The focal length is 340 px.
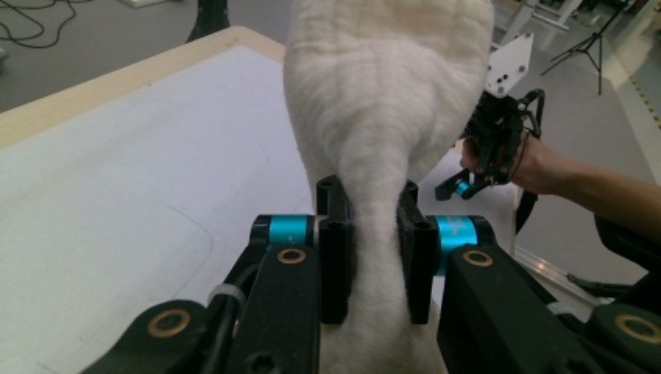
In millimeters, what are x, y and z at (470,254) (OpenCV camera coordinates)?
(29, 14, 71)

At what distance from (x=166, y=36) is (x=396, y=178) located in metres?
2.012

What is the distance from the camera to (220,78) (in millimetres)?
491

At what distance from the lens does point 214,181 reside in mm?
361

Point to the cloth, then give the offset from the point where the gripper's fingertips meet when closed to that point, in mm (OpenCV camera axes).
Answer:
(388, 100), offset (8, -33, -12)

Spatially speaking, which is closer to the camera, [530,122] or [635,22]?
[530,122]

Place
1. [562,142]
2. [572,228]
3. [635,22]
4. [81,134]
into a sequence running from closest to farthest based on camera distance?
1. [81,134]
2. [572,228]
3. [562,142]
4. [635,22]

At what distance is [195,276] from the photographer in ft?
0.941

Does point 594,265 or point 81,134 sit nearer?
point 81,134

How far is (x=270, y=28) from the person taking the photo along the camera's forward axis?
214.4 cm

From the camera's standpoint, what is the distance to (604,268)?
1.516 metres

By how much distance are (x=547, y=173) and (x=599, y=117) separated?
9.262 feet

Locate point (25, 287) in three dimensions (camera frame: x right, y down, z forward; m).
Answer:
(-0.225, 0.074, 0.248)

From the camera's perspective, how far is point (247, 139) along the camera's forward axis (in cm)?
42.0

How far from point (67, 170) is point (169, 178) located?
0.295ft

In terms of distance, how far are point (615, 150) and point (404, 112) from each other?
2.838m

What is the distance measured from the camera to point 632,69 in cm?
308.9

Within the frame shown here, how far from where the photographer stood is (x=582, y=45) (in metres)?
3.426
